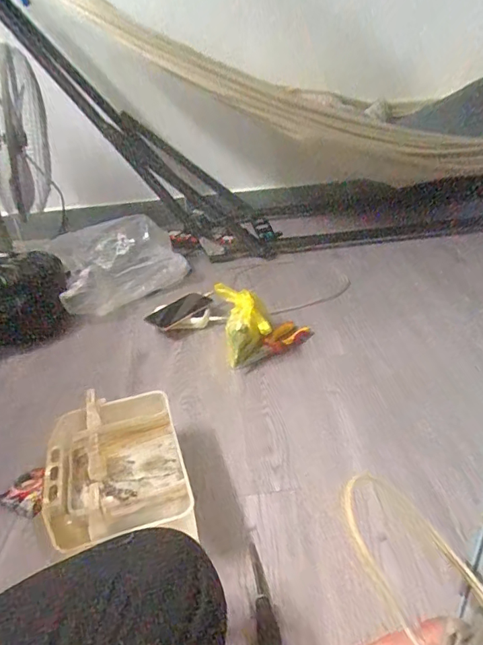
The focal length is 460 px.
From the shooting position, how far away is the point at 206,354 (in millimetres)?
931

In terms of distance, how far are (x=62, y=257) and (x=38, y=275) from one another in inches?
7.91

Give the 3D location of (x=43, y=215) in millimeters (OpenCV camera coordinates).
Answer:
(-779, -419, 1817)

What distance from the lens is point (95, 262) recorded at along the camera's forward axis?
1283 millimetres

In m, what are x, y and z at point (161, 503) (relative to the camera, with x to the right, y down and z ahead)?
(-0.101, 0.228, 0.582)

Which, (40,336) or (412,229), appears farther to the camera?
(412,229)

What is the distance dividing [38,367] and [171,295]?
0.39m

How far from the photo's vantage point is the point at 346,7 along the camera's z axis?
45.72 inches

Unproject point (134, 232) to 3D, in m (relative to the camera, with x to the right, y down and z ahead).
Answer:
(-0.299, -0.251, 1.294)

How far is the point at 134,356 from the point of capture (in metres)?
1.03

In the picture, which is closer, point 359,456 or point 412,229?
point 359,456

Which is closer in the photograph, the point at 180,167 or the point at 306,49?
the point at 306,49

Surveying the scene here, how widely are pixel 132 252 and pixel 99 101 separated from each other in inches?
15.03

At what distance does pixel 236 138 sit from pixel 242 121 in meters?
0.08

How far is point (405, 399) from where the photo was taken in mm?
742

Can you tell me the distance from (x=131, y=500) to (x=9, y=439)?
19.71 inches

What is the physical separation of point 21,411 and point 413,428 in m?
0.77

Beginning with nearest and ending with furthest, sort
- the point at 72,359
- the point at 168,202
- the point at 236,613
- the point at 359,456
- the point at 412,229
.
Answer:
the point at 236,613 < the point at 359,456 < the point at 72,359 < the point at 412,229 < the point at 168,202

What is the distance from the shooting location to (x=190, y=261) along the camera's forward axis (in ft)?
4.17

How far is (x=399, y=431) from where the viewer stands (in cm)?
70.2

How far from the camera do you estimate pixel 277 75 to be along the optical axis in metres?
1.15

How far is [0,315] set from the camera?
3.568ft

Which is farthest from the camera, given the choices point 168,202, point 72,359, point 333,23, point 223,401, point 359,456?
point 168,202
